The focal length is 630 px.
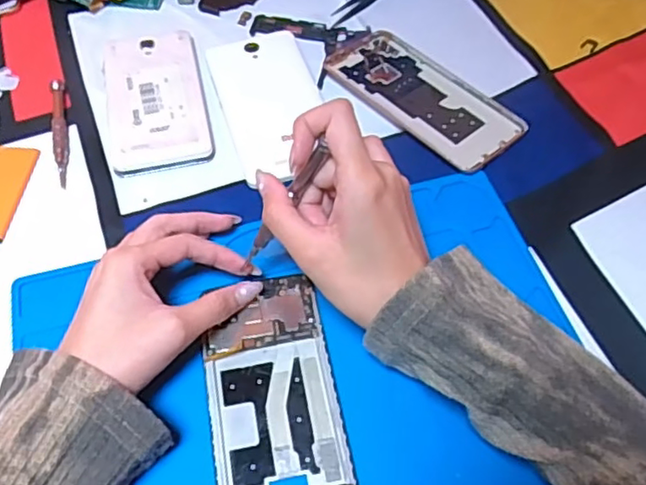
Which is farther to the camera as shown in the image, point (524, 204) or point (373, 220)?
point (524, 204)

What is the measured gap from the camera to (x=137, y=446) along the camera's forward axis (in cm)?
30.4

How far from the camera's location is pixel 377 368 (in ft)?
1.18

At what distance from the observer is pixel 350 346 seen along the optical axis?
367mm

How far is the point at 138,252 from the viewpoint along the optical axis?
33.8 cm

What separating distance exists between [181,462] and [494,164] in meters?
0.29

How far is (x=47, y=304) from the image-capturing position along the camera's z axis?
39.0 centimetres

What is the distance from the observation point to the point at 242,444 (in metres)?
0.34

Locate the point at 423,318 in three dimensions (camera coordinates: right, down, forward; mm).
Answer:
(50, 37, 310)

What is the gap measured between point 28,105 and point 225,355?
27.6 centimetres

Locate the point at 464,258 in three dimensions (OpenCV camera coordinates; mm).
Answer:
(83, 10, 365)

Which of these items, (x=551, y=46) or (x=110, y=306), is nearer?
(x=110, y=306)

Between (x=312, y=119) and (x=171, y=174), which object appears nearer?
(x=312, y=119)

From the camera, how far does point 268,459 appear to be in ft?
1.09

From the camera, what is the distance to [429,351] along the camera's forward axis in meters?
0.31

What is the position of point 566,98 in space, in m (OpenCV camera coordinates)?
(0.189, -0.112, 0.485)

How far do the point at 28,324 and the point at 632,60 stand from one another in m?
0.49

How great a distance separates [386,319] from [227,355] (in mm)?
103

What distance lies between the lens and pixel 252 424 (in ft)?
1.12

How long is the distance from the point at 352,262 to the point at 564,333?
14.6cm

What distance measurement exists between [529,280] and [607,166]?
0.12 m

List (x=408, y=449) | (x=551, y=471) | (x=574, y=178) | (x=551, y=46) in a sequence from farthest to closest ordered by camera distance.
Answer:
1. (x=551, y=46)
2. (x=574, y=178)
3. (x=408, y=449)
4. (x=551, y=471)

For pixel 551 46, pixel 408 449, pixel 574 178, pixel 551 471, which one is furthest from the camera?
pixel 551 46
